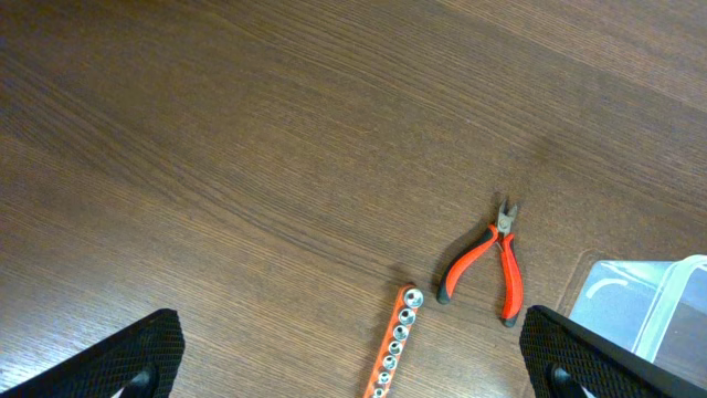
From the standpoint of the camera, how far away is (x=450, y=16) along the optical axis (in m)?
0.348

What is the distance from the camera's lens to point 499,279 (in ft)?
1.063

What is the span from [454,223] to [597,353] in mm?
264

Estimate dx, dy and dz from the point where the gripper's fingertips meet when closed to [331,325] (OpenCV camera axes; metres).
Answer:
(-0.019, 0.077, 0.221)

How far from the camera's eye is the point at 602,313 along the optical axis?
1.058 ft

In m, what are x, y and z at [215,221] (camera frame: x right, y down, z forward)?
(-0.125, 0.019, 0.321)

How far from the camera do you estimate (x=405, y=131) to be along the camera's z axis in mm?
335

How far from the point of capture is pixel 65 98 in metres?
0.328

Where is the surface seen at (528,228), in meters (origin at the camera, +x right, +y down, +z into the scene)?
(0.160, 0.026, 0.330)

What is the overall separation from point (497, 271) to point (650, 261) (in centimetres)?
14.6

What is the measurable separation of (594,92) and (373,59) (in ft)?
0.712

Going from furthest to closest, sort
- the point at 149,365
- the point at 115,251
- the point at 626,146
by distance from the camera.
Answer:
the point at 626,146 → the point at 115,251 → the point at 149,365

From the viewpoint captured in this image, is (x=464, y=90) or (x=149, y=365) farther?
(x=464, y=90)

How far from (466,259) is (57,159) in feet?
1.241

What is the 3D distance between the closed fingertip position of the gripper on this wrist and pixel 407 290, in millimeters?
223

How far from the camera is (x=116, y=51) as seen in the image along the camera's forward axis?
33.4 centimetres

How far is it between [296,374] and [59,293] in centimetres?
22.0

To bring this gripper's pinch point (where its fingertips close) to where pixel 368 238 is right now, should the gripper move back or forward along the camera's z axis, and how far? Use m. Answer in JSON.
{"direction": "forward", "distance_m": 0.229}

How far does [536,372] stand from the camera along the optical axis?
0.089 m

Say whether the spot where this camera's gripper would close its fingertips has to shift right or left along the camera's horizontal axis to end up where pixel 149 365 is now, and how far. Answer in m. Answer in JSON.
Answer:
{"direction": "left", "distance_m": 0.046}

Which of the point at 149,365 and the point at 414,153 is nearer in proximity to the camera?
the point at 149,365

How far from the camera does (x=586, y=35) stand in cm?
35.0

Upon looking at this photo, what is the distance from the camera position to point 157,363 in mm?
84

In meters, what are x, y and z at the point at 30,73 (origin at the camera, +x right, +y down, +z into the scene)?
(-0.301, -0.117, 0.329)

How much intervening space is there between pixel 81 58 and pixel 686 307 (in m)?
0.608

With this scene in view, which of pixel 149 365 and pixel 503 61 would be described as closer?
pixel 149 365

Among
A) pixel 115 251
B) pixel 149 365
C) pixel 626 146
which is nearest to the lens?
pixel 149 365
